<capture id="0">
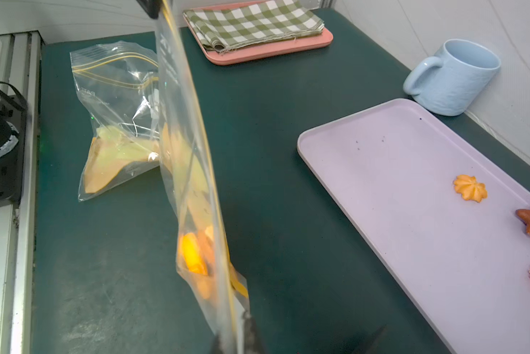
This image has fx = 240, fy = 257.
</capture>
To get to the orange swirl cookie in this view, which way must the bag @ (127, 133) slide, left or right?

Right.

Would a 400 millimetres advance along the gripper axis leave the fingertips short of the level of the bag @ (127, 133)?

No.

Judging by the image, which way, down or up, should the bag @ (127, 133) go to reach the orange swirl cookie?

Down.

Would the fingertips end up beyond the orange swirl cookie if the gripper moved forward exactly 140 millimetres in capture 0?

No.

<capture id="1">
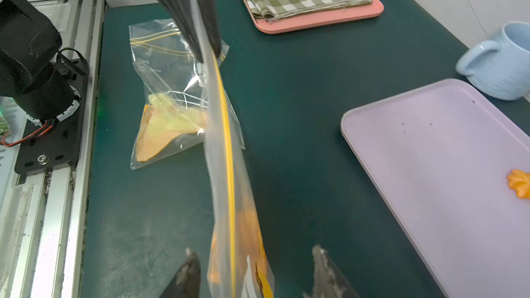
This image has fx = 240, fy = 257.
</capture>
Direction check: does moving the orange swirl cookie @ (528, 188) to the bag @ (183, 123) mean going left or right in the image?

Left.

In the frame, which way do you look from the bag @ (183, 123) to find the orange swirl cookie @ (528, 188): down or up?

Down.

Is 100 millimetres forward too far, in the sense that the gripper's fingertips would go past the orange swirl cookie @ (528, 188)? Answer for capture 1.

No.

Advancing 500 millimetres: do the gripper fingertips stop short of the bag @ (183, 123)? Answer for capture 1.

No.

